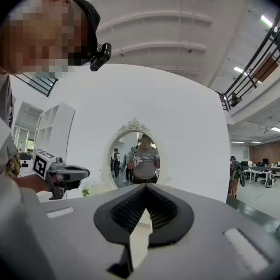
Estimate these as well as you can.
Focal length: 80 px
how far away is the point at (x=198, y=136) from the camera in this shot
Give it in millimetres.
It's about 600 millimetres away.
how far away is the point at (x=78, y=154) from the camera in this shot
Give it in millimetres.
It's about 838 millimetres away.
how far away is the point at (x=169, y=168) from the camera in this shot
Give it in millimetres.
It's about 585 millimetres away.
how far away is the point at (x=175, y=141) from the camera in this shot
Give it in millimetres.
It's about 624 millimetres away.
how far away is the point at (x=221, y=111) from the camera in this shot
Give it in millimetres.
It's about 604 millimetres away.
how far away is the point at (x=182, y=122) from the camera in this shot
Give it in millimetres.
It's about 646 millimetres away.
